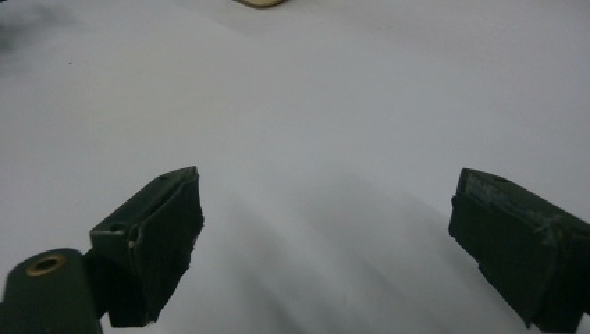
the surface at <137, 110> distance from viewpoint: 23 cm
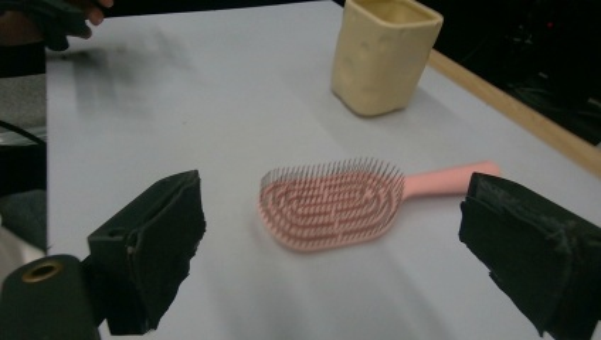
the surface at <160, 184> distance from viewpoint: 8 cm
